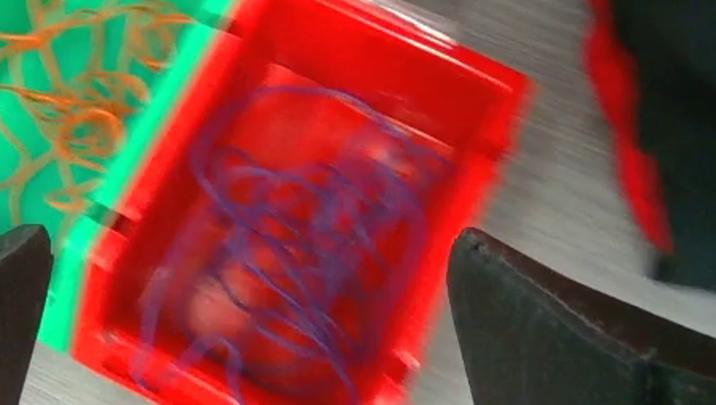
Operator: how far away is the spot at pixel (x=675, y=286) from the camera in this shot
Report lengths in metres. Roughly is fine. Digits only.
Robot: 0.34
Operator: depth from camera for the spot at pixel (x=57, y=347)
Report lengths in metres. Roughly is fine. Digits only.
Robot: 0.28
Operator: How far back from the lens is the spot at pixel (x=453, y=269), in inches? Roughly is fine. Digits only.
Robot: 6
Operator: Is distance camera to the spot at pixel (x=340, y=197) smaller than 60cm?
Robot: Yep
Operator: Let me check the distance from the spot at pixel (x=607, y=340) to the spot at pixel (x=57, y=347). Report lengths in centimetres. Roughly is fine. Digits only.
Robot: 25
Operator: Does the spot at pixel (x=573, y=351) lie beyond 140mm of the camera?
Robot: Nope
